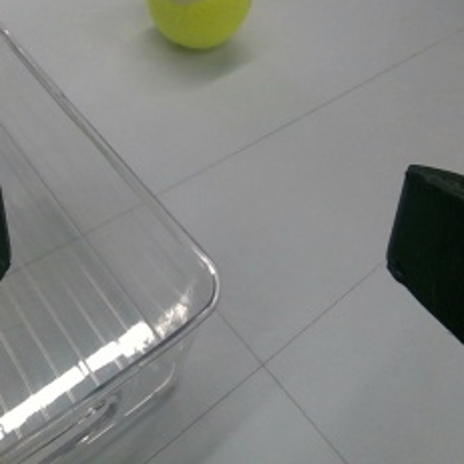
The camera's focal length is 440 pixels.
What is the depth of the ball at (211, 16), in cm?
26.4
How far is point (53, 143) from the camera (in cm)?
22.9
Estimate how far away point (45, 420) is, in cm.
15.1
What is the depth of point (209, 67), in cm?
28.1
